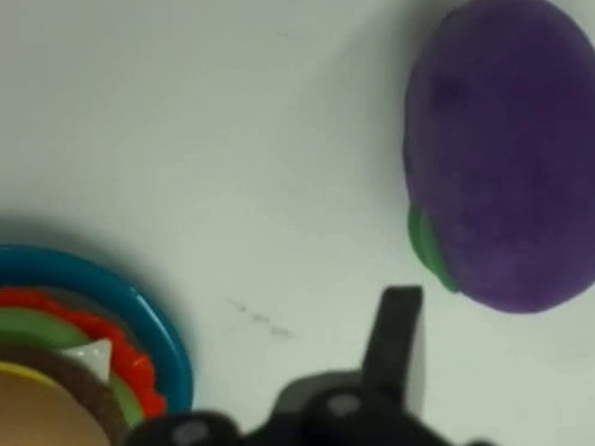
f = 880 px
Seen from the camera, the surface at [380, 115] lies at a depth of 27 cm.
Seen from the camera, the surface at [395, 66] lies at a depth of 27 cm.
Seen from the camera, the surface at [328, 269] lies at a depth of 29 cm.
